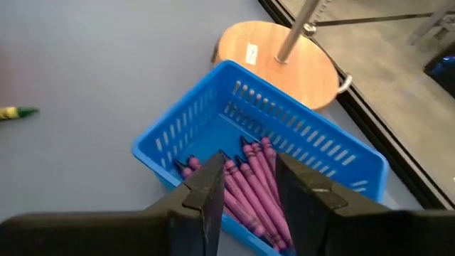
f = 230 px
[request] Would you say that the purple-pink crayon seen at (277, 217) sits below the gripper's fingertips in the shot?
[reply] Yes.
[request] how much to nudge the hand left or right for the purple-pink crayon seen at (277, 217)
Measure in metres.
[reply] It comes to 0.029 m to the right.
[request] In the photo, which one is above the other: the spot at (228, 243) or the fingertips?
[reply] The fingertips appear above the spot at (228, 243) in the photo.
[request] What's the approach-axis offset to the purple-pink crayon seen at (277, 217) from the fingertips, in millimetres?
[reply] About 45 mm.
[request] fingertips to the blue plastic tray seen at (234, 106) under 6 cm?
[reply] No.
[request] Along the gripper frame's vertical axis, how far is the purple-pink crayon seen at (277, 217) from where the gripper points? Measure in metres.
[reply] Move 0.071 m down.
